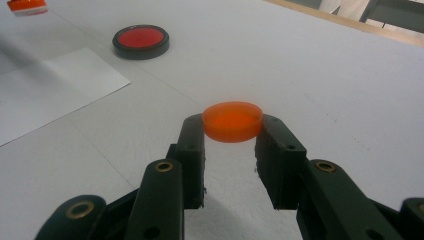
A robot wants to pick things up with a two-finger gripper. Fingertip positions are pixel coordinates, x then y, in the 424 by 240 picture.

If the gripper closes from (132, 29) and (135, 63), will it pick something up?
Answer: Yes

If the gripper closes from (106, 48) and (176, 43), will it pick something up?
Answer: Yes

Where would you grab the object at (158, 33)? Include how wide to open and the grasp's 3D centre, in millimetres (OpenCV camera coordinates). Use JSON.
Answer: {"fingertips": [[105, 48], [177, 39]], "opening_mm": 90, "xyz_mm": [-88, -97, 277]}

